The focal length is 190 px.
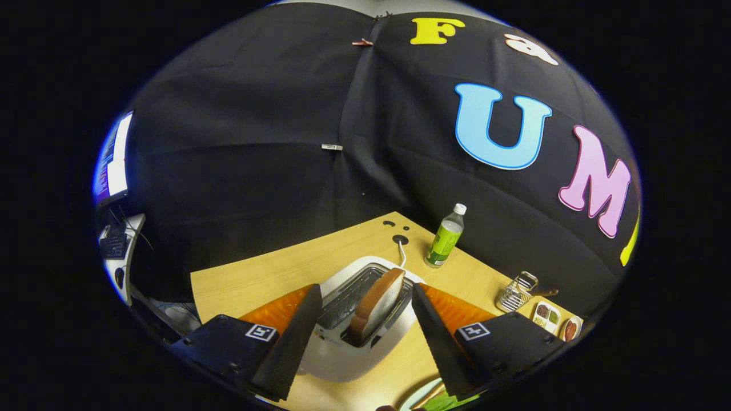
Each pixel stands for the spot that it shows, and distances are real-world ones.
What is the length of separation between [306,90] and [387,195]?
634 millimetres

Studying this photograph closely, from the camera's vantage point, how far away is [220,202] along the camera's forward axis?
518 millimetres

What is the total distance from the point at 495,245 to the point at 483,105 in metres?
0.559

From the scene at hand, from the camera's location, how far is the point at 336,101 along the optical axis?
67.0 centimetres

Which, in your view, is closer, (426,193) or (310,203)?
(426,193)

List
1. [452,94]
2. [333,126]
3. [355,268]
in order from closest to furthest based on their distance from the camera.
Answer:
[355,268] → [452,94] → [333,126]

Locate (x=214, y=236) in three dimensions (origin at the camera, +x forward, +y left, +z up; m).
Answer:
(0.537, 0.608, -0.105)

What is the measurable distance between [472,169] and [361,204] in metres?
0.568

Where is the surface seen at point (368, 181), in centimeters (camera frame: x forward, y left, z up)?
(87.5, 0.8, 17.0)

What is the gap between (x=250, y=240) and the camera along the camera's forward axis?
0.669 meters

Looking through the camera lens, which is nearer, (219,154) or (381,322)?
(381,322)

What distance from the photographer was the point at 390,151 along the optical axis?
29.96 inches

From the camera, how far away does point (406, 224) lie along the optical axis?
735 mm

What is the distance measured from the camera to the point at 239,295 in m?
0.301

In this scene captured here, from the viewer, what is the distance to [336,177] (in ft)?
2.860

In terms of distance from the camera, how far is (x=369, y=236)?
2.028 ft

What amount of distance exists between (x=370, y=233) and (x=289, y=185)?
0.399 meters

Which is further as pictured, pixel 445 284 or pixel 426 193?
pixel 426 193

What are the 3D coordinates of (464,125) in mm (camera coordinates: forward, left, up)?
(515, -322, 345)

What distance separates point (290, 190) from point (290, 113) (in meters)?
0.365

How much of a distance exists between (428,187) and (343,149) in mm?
435

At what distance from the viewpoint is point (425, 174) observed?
0.684 metres

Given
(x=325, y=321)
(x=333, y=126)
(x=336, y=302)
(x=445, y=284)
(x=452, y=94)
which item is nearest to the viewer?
(x=325, y=321)
